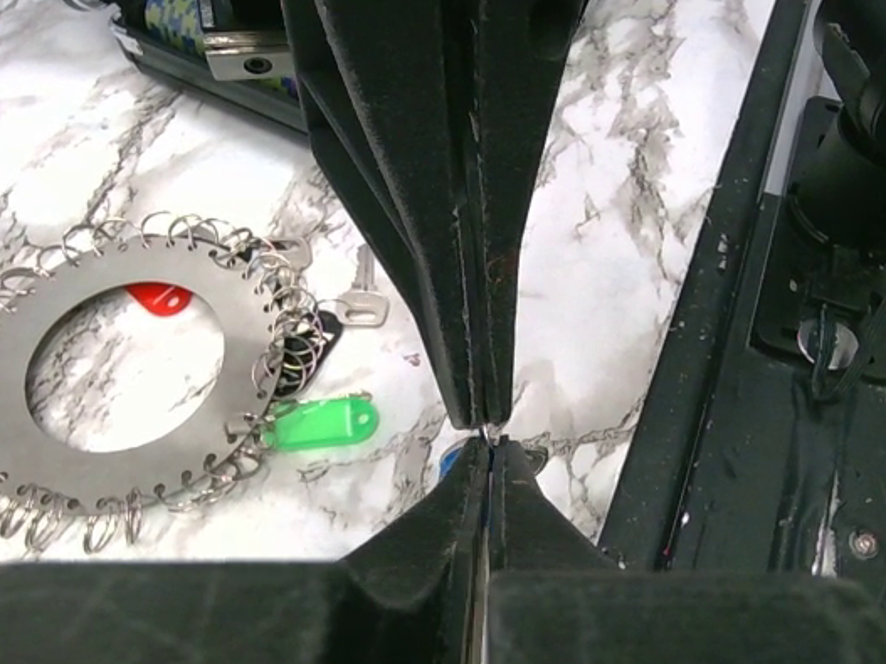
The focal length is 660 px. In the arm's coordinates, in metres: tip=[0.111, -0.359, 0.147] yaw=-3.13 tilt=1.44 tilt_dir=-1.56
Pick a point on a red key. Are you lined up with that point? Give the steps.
Red key: at (165, 300)
Going straight down, the gripper lands at: (494, 457)
Offset right in the picture ≈ -0.161 m
Offset up in the picture ≈ 0.136 m
Picture right, in the arm's axes = (cos(yaw), sin(yaw)) = (cos(-3.13), sin(-3.13)) = (-1.000, -0.012)
Picture up, in the arm's axes = (-sin(yaw), cos(yaw)) = (0.012, -1.000)
Move = offset right × picture right + offset up × picture up = -0.161 × (-1.000, -0.012) + 0.136 × (0.012, -1.000) = (0.163, -0.134) m
Goal = tip + move = (0.111, -0.359) + (0.163, -0.134) = (0.274, -0.493) m
Length of the move = √(0.163² + (-0.134)²) = 0.211 m
Lined up (within 0.02 m)? 0.211 ≥ 0.02, so no
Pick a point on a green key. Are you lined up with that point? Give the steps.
Green key: at (343, 421)
Going straight down, the gripper lands at: (494, 457)
Offset right in the picture ≈ -0.066 m
Offset up in the picture ≈ 0.073 m
Picture right, in the arm's axes = (cos(yaw), sin(yaw)) = (cos(-3.13), sin(-3.13)) = (-1.000, -0.012)
Picture up, in the arm's axes = (-sin(yaw), cos(yaw)) = (0.012, -1.000)
Move = offset right × picture right + offset up × picture up = -0.066 × (-1.000, -0.012) + 0.073 × (0.012, -1.000) = (0.067, -0.072) m
Goal = tip + move = (0.111, -0.359) + (0.067, -0.072) = (0.178, -0.431) m
Length of the move = √(0.067² + (-0.072)²) = 0.098 m
Lined up (within 0.02 m)? 0.098 ≥ 0.02, so no
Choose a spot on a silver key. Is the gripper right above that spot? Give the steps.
Silver key: at (362, 306)
Going straight down, the gripper lands at: (494, 457)
Offset right in the picture ≈ -0.066 m
Offset up in the picture ≈ 0.137 m
Picture right, in the arm's axes = (cos(yaw), sin(yaw)) = (cos(-3.13), sin(-3.13)) = (-1.000, -0.012)
Picture up, in the arm's axes = (-sin(yaw), cos(yaw)) = (0.012, -1.000)
Move = offset right × picture right + offset up × picture up = -0.066 × (-1.000, -0.012) + 0.137 × (0.012, -1.000) = (0.068, -0.136) m
Goal = tip + move = (0.111, -0.359) + (0.068, -0.136) = (0.179, -0.495) m
Length of the move = √(0.068² + (-0.136)²) = 0.152 m
Lined up (within 0.02 m)? 0.152 ≥ 0.02, so no
